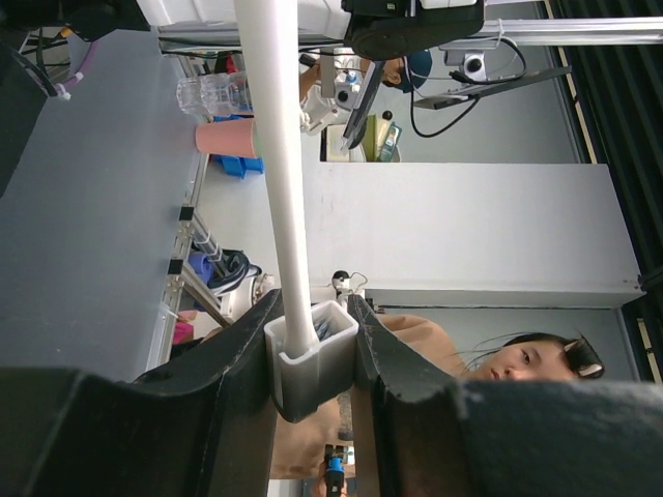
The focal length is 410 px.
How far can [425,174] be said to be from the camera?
2902 millimetres

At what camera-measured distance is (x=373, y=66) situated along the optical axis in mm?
686

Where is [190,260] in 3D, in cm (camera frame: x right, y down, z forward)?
(-29.6, 1.5, 86.6)

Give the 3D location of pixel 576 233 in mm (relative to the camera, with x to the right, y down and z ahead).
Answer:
(1698, -135, 2774)

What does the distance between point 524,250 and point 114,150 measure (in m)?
2.68

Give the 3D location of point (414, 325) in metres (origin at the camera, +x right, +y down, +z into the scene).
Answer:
(0.230, 0.195, 1.096)

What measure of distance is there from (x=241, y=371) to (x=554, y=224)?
3148 millimetres

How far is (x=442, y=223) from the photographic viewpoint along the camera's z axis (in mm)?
2762

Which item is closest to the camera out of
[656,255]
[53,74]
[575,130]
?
[53,74]

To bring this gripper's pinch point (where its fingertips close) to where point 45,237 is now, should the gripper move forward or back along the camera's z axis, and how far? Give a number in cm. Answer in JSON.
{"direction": "forward", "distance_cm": 30.1}

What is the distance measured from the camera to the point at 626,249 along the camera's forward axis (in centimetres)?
274.4

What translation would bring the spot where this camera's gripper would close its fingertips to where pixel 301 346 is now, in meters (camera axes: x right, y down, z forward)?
(-0.002, 0.005, -0.052)

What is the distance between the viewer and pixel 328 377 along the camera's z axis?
0.340 ft

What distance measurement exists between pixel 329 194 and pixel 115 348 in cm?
231.0

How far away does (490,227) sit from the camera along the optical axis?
9.075 ft

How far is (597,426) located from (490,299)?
9.544ft

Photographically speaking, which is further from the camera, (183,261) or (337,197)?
(337,197)

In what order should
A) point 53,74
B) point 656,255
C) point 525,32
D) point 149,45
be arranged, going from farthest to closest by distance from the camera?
point 656,255 → point 525,32 → point 149,45 → point 53,74

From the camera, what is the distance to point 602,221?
281.0 centimetres

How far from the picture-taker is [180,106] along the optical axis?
81.6cm

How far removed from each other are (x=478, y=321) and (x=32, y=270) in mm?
2744

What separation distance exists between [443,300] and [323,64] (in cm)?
217.3

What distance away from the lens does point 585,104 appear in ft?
10.53

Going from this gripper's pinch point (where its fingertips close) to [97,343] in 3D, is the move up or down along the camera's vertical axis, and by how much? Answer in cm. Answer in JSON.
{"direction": "down", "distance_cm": 10.6}

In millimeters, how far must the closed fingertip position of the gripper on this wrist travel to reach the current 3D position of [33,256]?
423

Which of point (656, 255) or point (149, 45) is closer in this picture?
point (149, 45)

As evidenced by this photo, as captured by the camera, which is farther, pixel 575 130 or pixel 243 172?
pixel 575 130
